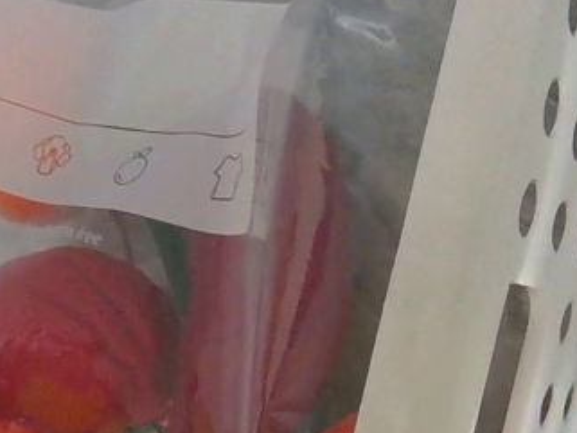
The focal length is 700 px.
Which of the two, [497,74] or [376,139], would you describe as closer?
[497,74]

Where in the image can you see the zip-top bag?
(67,72)

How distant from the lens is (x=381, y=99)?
19.7cm

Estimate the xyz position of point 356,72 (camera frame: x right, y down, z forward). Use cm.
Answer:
(1.9, -4.0, 20.2)

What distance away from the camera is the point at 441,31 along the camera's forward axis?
7.53 inches

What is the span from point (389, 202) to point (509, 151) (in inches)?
3.88

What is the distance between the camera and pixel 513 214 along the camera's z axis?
0.099m

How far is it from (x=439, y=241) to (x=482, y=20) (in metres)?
0.029

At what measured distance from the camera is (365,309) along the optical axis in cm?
18.6

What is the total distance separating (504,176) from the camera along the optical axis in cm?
9.2

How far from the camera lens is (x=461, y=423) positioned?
0.291ft

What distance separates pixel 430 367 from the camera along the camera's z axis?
0.087 m

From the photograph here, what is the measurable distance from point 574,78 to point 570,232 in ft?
0.101

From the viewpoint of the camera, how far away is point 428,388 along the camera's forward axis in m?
0.086

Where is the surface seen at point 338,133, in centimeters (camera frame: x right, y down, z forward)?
(1.4, -2.3, 20.2)
